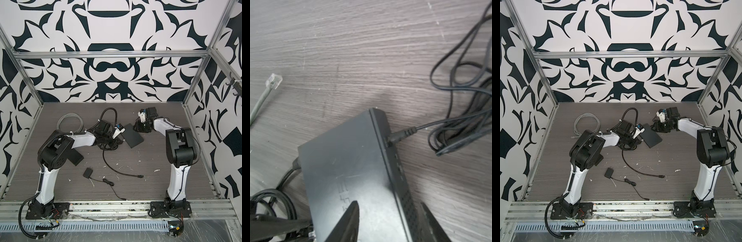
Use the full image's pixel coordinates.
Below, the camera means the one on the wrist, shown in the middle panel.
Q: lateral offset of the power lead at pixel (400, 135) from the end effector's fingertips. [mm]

Right 11 millimetres.

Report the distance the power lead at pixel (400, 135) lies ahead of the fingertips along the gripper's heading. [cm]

4.2 centimetres.

